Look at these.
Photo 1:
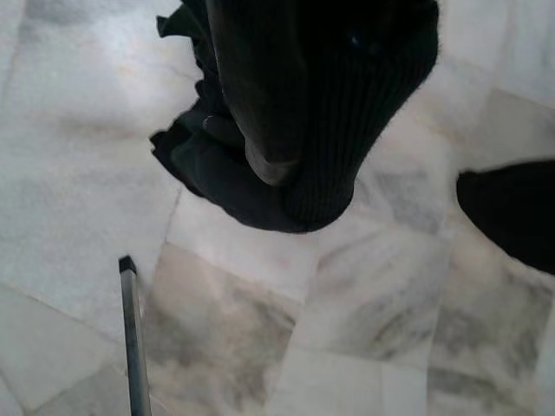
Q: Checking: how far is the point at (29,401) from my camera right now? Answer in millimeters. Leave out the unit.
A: 631
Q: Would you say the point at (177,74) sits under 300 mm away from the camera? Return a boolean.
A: False
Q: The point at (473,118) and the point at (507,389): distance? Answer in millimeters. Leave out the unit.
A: 654
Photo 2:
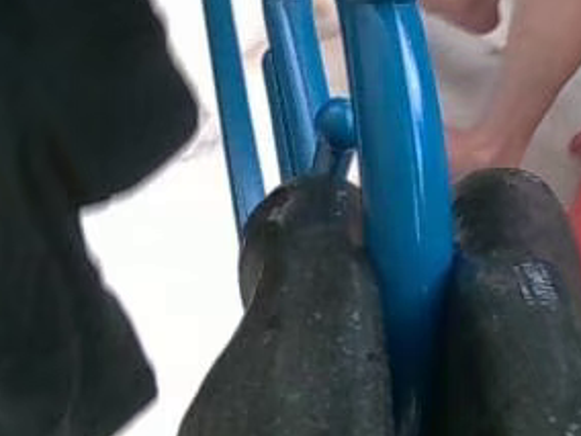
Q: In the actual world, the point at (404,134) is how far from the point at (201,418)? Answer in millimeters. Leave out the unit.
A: 34
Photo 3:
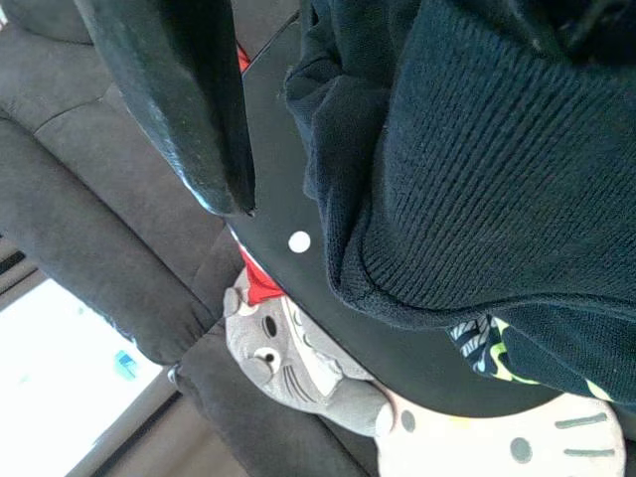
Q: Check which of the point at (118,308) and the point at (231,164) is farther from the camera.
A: point at (118,308)
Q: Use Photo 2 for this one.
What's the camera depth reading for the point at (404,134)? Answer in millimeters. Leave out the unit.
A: 79
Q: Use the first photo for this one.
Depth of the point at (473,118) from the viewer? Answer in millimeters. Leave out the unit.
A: 680
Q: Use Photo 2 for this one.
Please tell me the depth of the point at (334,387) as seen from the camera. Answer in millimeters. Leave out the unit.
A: 61
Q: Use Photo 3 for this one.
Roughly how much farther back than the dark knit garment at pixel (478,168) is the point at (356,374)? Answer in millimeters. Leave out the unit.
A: 541
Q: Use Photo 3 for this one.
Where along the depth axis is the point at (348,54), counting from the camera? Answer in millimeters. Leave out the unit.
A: 139
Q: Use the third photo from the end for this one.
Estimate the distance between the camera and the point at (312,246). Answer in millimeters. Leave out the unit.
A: 673
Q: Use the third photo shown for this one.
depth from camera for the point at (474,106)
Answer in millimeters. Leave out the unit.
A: 57
